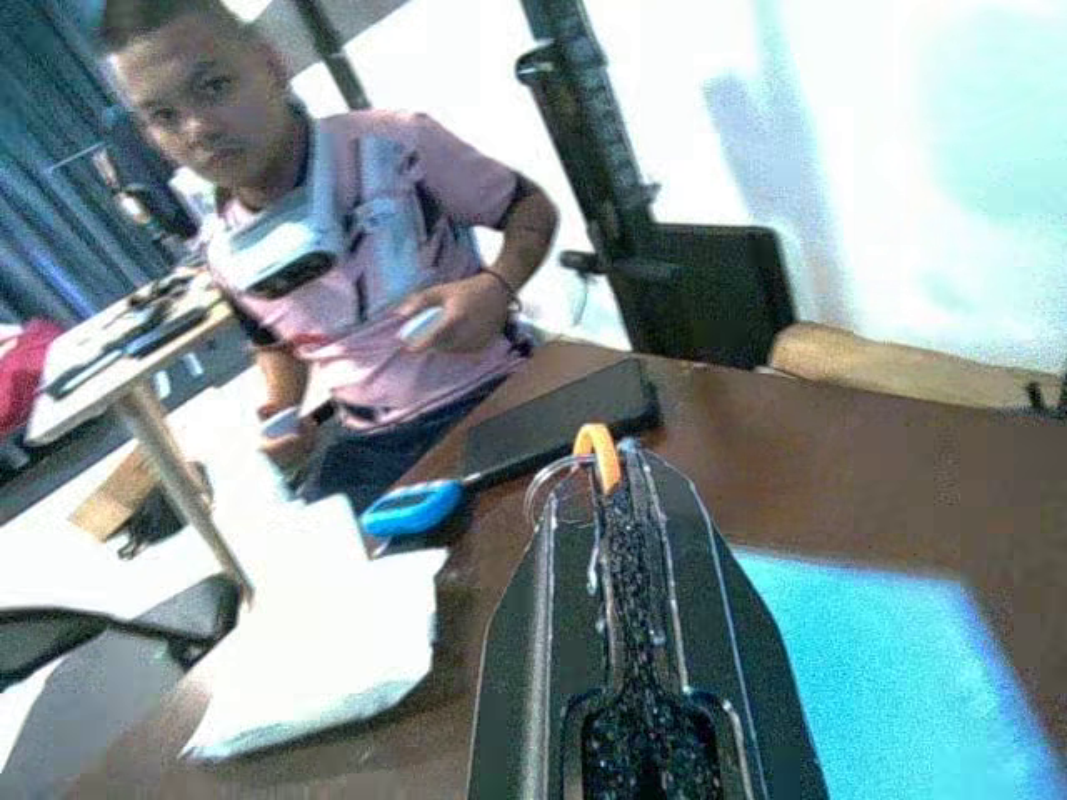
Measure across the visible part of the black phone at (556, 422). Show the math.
Actual size: about 15.6 cm
Edges: (466, 456), (652, 388)
Size in the image = sqrt((652 - 466)^2 + (456 - 388)^2) = 198 px
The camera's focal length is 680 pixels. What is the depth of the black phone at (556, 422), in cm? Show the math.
Distance from the camera = focal length * actual size / size in the image = 680 * 15.6 / 198 = 53.6 cm
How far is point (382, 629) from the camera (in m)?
0.38
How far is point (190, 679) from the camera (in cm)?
46.1
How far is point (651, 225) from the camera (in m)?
0.94
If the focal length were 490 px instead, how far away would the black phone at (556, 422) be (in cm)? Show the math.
Distance from the camera = focal length * actual size / size in the image = 490 * 15.6 / 198 = 38.6 cm
